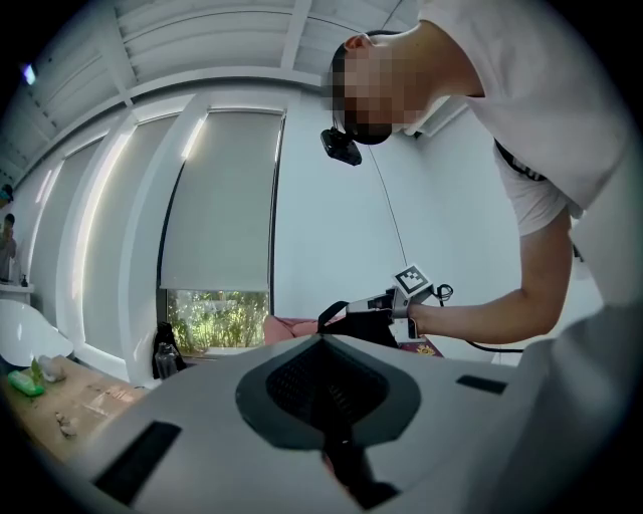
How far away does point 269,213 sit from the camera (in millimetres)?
971

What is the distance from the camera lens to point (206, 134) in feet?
3.00

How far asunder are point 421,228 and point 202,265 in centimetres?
161.2

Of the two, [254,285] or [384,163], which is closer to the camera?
[254,285]

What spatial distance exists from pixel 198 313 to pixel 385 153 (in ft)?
6.53

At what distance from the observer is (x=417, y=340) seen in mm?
240

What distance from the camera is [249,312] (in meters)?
0.95

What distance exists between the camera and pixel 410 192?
1143 millimetres

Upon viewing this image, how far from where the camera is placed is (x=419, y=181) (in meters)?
1.24

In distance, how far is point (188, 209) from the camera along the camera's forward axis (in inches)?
32.41

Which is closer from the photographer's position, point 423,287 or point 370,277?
point 423,287

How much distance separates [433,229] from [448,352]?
3.348 feet

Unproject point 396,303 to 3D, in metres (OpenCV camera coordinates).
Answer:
(0.149, 0.091, 0.273)

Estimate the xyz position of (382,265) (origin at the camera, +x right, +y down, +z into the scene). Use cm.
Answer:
(38.5, 5.0, 90.0)

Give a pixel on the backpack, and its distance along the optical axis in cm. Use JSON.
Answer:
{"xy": [366, 323], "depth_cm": 30.4}

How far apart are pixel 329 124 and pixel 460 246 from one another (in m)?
1.62

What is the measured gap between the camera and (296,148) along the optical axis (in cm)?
87.5

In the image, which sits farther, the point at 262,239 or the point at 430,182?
the point at 430,182
